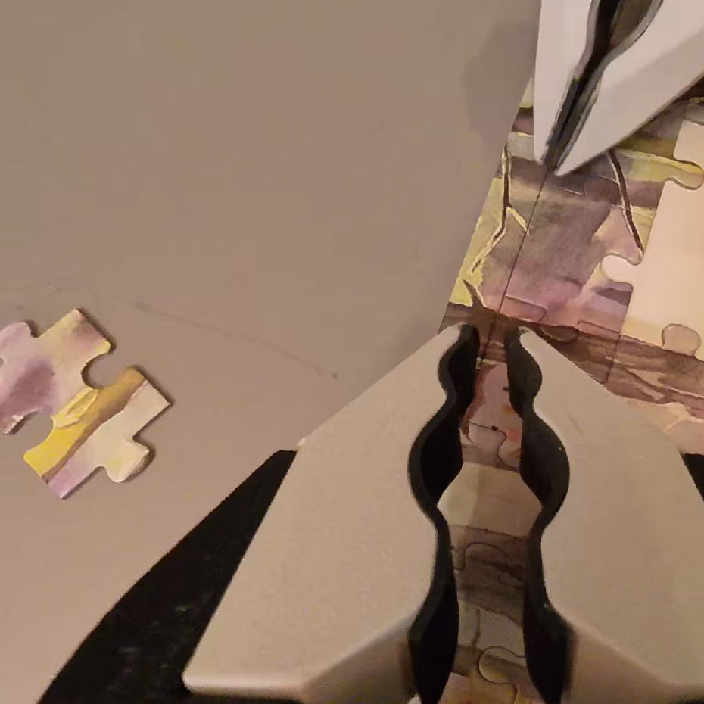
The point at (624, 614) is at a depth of 2.5 in.
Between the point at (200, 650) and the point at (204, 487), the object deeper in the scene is the point at (204, 487).
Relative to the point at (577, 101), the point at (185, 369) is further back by 1.0 in.
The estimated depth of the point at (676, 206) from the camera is 6.1 in.
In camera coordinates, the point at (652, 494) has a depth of 3.1 in.
